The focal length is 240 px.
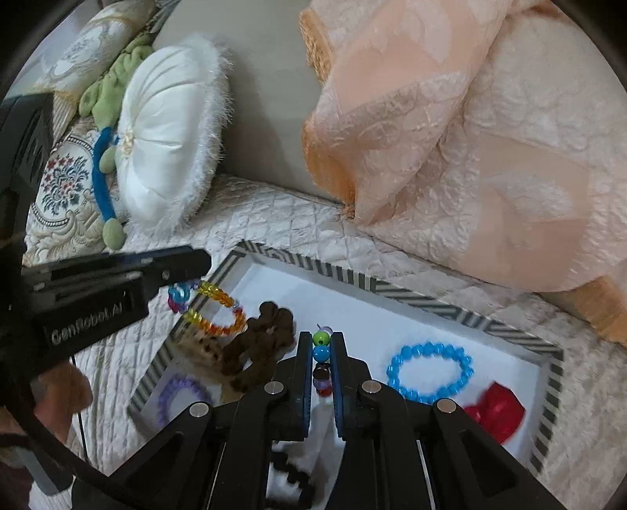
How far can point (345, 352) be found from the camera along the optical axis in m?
0.104

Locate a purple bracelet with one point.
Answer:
(176, 396)

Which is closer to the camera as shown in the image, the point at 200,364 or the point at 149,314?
the point at 200,364

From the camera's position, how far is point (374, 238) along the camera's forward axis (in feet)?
0.881

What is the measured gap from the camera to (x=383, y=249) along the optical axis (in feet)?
0.837

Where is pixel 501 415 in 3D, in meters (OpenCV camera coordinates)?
(0.133, 0.098, 0.113)

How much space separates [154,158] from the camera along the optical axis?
0.258 m

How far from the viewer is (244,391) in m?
0.165

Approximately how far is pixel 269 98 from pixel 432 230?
278 mm

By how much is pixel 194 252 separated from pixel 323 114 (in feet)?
0.505

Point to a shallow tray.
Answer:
[463,314]

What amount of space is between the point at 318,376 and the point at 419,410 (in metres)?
0.054

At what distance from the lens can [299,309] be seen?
223 mm

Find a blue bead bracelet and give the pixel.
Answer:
(430, 372)

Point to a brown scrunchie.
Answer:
(259,345)

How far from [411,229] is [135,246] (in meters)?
0.480

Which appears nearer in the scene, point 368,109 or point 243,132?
point 368,109

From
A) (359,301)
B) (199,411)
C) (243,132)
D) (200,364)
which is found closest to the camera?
(199,411)

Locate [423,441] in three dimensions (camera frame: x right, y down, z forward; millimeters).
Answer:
(37, 56, 62)

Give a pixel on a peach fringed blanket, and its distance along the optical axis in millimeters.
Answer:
(490, 137), 127 millimeters

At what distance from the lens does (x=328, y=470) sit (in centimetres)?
13.6

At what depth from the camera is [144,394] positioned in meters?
0.173
